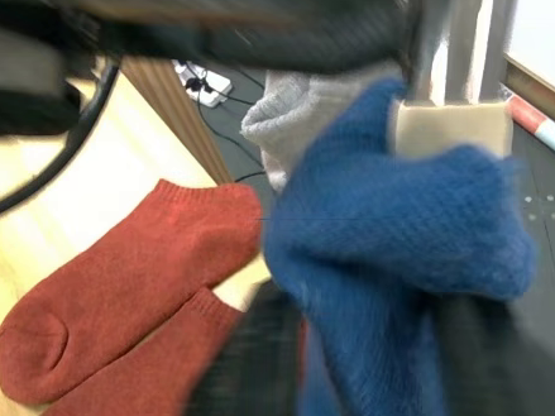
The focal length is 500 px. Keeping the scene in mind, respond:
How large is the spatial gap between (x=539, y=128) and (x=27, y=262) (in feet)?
3.481

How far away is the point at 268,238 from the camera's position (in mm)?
89

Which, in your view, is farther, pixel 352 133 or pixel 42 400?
pixel 42 400

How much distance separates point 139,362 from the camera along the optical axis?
0.940 ft

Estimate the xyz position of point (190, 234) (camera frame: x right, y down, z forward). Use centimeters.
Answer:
(-5.4, 1.7, 32.0)

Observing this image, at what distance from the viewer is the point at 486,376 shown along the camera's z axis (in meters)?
0.062

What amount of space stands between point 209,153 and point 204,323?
0.249 meters

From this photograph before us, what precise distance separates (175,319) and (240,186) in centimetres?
9.6

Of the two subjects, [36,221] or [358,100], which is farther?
[36,221]

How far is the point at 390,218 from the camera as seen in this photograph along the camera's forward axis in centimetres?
7.0

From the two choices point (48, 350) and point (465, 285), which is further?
point (48, 350)

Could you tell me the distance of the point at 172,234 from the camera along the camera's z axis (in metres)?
0.325

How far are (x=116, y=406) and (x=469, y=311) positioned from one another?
0.250 meters

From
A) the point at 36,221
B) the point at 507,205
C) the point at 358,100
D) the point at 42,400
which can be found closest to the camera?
the point at 507,205

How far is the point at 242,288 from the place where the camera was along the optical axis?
304mm

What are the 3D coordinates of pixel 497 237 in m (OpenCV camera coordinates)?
(0.031, 0.004, 0.067)

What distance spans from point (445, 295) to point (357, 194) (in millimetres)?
22

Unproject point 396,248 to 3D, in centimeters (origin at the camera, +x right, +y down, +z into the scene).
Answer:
(1.7, 0.6, 7.1)

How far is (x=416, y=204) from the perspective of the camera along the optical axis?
6.8 cm

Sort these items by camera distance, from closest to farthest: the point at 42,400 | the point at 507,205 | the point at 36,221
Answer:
the point at 507,205 → the point at 42,400 → the point at 36,221

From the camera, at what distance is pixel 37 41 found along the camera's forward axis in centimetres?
7.7

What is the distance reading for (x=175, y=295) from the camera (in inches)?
12.01
